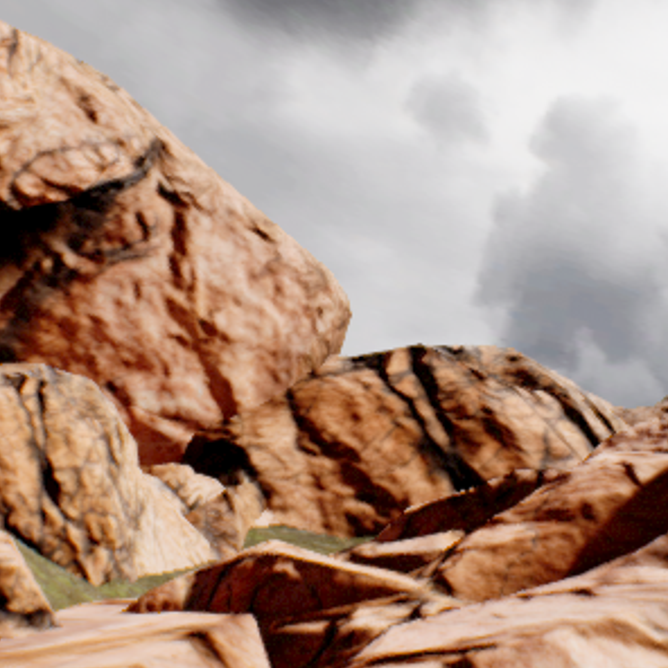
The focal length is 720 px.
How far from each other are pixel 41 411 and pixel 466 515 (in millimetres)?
12098

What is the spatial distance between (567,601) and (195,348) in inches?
1121

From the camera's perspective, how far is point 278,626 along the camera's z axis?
13.5 meters

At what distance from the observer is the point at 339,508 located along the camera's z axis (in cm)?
3273

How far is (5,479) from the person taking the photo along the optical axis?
65.2 feet

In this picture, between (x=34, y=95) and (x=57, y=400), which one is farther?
(x=34, y=95)

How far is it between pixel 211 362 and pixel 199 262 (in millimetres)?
4959

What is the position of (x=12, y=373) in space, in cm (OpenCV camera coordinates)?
(-903, 96, 2204)

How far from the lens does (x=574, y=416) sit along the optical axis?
39.4 m

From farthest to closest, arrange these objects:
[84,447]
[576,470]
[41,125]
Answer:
[41,125]
[84,447]
[576,470]

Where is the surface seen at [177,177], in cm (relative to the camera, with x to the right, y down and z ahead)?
(-786, -813, 3712)

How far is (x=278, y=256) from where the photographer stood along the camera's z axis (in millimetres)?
40496

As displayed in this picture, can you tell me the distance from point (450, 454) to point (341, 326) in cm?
1212

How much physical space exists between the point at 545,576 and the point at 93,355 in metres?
25.0

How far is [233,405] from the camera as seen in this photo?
3666 cm

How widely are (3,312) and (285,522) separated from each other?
48.2ft

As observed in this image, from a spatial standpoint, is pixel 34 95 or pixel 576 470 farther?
pixel 34 95

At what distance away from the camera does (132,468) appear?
80.8 feet

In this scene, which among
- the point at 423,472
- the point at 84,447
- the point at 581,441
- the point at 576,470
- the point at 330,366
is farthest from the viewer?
the point at 330,366

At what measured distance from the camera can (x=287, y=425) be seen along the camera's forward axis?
36196 millimetres

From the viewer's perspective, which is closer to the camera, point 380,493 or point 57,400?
point 57,400

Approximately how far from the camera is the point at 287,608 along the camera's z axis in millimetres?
14175

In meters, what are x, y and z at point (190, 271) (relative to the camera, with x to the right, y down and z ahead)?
(-6.91, -3.23, 36.44)
